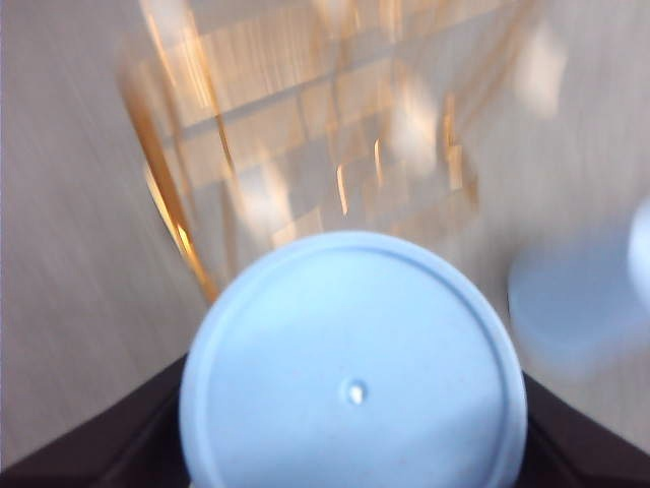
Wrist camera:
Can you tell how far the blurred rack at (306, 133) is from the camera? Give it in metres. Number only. 0.394
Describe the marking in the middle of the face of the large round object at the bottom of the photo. It has a small, shiny round dot in the middle of an otherwise plain, smooth face.
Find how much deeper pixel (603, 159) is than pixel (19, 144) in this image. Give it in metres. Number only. 0.082
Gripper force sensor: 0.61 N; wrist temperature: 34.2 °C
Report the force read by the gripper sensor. The gripper force sensor reads 0.61 N.
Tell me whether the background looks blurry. Yes, the background looks blurry.
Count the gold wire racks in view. One rack
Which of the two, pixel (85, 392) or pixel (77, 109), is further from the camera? pixel (77, 109)
